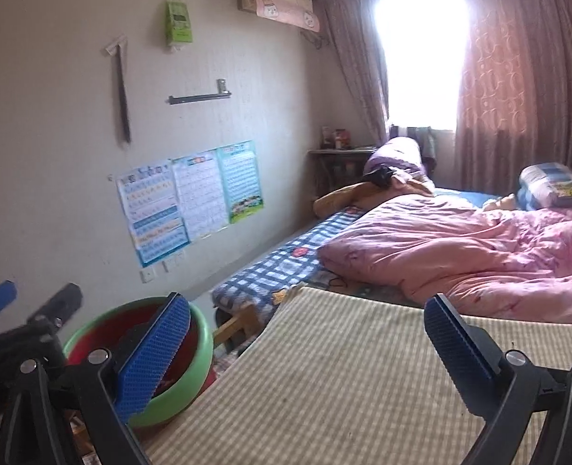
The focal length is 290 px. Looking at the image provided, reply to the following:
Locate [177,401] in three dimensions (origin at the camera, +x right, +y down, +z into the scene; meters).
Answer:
(-0.128, 0.196, 0.277)

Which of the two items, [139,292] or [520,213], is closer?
[520,213]

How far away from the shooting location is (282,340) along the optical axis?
410 millimetres

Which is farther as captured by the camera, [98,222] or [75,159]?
[98,222]

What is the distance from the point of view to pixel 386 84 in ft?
8.097

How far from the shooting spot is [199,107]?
1.798m

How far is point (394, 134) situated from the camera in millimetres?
2641

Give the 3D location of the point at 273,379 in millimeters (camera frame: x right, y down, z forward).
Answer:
(-19, 190, 341)

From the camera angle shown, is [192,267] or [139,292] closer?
[139,292]

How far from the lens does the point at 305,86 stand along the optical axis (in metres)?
2.704

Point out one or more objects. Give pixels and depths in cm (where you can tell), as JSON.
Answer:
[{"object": "checked mat", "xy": [377, 393], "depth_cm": 29.6}, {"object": "bin", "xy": [194, 341]}]

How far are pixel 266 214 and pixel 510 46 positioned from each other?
9.061ft

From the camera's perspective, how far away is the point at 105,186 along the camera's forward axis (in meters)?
1.381

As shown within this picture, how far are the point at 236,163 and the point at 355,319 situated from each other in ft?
6.315

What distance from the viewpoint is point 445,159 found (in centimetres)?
243.7

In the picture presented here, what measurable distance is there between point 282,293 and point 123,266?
106.1 cm

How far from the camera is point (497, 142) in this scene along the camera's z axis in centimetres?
202.9

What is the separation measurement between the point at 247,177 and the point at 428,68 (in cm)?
199.9
